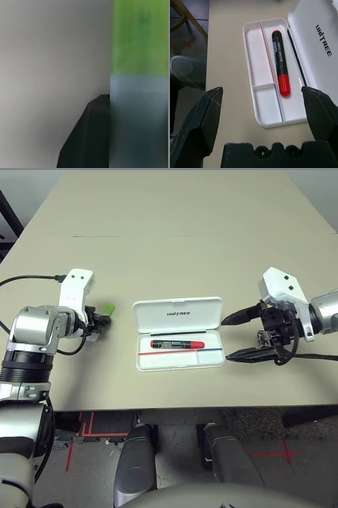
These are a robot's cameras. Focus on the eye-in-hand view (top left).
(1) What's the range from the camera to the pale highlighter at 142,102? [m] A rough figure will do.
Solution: 0.10
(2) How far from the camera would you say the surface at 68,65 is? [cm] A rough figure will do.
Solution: 12
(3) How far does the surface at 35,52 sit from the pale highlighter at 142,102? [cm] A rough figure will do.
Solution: 5
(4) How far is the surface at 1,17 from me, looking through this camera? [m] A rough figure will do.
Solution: 0.12
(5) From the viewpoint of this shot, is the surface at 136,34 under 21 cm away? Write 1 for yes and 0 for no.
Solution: 1
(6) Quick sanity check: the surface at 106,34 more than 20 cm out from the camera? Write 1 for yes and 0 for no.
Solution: 0
